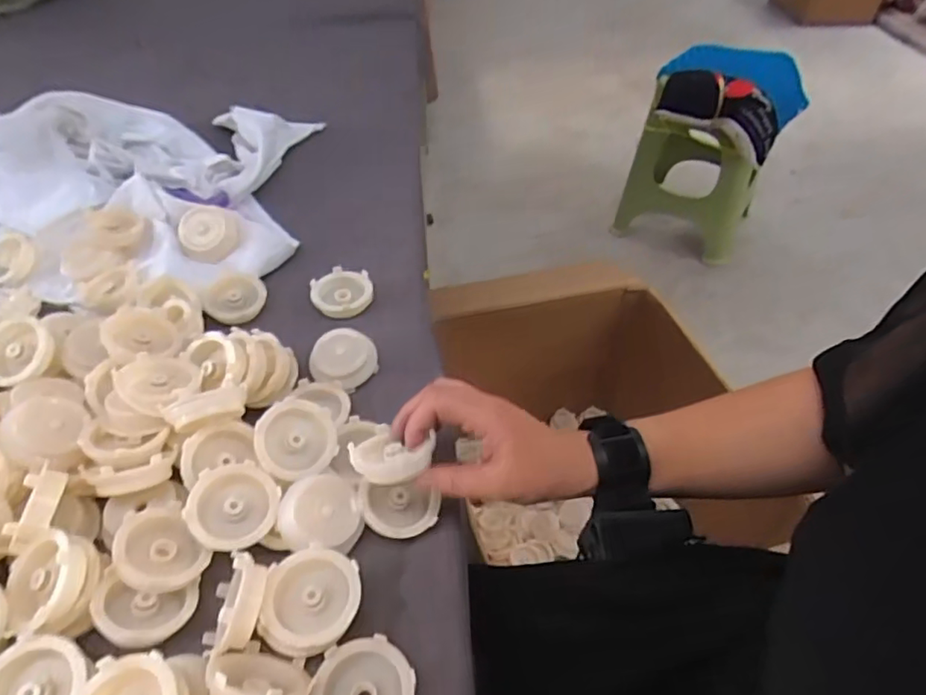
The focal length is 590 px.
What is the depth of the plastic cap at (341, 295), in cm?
53.5
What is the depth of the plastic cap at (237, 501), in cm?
37.4
